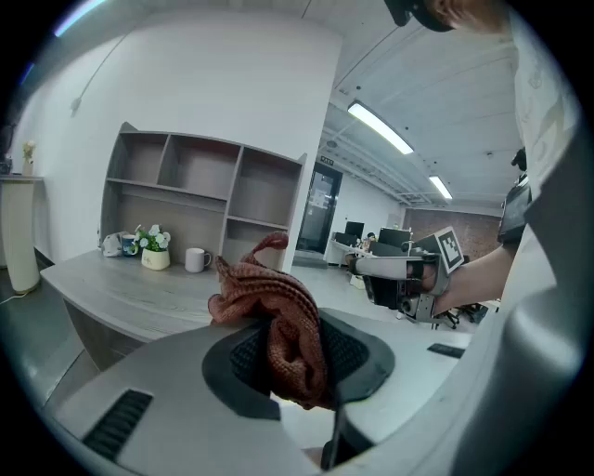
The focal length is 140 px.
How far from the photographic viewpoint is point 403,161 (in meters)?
2.48

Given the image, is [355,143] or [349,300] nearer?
[349,300]

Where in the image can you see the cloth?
[277, 320]

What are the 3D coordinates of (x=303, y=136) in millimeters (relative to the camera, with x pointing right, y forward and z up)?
(35, 661, 550)

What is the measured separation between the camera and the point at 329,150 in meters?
3.05

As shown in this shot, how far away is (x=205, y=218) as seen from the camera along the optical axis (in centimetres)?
58.0

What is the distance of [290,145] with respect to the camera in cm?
64.9

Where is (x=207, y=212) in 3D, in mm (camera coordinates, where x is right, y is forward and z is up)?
(-416, 577, 117)

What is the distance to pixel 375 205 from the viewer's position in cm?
400.5

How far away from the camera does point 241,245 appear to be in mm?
658

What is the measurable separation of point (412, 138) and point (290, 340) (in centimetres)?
315.8

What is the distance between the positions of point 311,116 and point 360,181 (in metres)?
3.67

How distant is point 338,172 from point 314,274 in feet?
9.09

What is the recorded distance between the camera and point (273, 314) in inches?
3.32

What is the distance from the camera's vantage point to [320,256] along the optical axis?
3674 mm

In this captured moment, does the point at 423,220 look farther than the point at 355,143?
Yes

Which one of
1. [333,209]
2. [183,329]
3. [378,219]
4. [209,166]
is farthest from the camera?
[378,219]

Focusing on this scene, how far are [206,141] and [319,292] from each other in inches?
89.37
